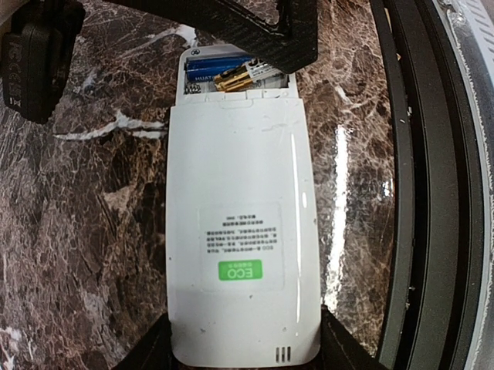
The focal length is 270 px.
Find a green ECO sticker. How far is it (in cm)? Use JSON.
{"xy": [232, 270], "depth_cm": 8.6}
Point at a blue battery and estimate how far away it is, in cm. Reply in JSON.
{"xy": [201, 69], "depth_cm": 10.9}
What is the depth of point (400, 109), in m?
0.113
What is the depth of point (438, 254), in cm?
9.6
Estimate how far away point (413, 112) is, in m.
0.114
